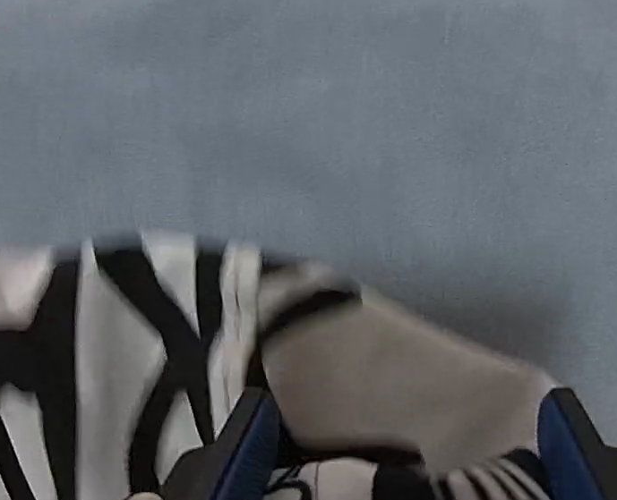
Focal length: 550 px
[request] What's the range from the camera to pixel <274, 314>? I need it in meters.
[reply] 0.131 m
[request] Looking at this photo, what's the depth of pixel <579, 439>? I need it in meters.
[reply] 0.087 m
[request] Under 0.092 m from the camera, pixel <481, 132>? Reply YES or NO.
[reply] NO
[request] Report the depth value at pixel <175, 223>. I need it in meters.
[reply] 0.188 m
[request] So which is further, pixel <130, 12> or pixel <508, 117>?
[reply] pixel <130, 12>
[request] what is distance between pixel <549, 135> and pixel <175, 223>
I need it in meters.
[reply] 0.139 m
